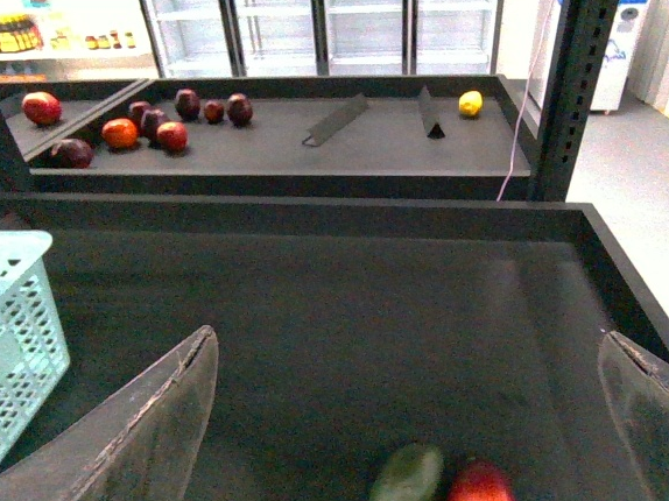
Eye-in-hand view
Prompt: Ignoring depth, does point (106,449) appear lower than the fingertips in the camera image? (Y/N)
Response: Y

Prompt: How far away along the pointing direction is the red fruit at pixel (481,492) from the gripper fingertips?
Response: 17.2cm

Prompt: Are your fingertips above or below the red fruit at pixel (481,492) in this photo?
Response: above

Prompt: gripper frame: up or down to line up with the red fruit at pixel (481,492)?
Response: down

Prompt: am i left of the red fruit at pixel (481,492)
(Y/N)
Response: Y

